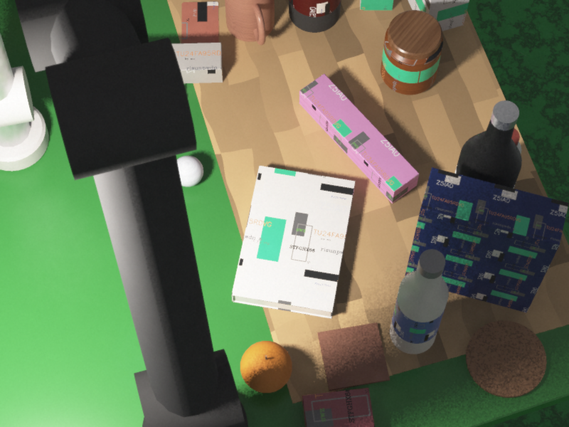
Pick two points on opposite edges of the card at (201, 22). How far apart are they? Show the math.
True span ≈ 5.3 cm
Endpoints: (182, 22), (218, 22)
Span in pixels = 218 − 182 = 36 px
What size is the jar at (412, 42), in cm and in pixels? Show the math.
True span ≈ 12.1 cm
Endpoints: (403, 93), (419, 11)
Span in pixels = √((419 − 403)² + (93 − 11)²) = 84 px
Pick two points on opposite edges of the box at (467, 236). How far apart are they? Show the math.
True span ≈ 16.5 cm
Endpoints: (417, 223), (552, 259)
Span in pixels = √((552 − 417)² + (259 − 223)²) = 140 px
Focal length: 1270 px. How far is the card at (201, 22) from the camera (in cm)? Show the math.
Distance = focal length × true span ÷ span in pixels = 1270 × 5.3 ÷ 36 = 187.0 cm
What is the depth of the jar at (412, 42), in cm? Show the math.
Distance = focal length × true span ÷ span in pixels = 1270 × 12.1 ÷ 84 = 182.9 cm
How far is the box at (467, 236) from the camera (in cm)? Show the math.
Distance = focal length × true span ÷ span in pixels = 1270 × 16.5 ÷ 140 = 149.7 cm
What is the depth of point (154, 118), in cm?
105.1
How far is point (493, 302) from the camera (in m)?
1.667
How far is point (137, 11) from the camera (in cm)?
114.3
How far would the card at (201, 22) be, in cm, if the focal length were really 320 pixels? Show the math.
Distance = focal length × true span ÷ span in pixels = 320 × 5.3 ÷ 36 = 47.1 cm
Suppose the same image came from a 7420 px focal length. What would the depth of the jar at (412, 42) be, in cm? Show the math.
Distance = focal length × true span ÷ span in pixels = 7420 × 12.1 ÷ 84 = 1068.8 cm
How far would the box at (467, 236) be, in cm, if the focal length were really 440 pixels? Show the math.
Distance = focal length × true span ÷ span in pixels = 440 × 16.5 ÷ 140 = 51.9 cm
